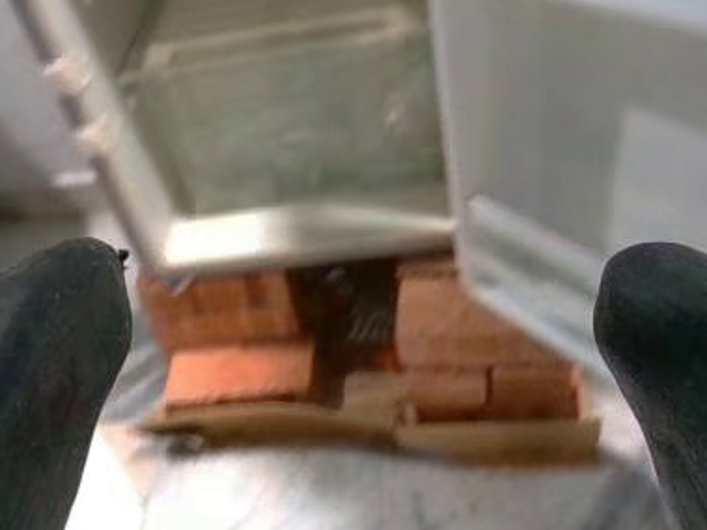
- Say which is nearer to the lens: the surface at (180, 25) or the surface at (471, 146). Answer in a sentence.
- The surface at (471, 146) is closer.
- What's the z-distance of the surface at (140, 529) from the camera? Answer in a sentence.
- That's 99.2 centimeters.
- Next: the surface at (368, 312) or the surface at (66, 92), which is closer to the camera? Answer in a sentence.
- The surface at (66, 92) is nearer.
- What's the distance from my viewpoint to the surface at (321, 331)? Tell me briefly.
- Looks like 112.2 centimeters.
- Tell me the distance from the viewpoint to the surface at (112, 372). Tell me briefly.
- Somewhere near 9.9 centimeters.
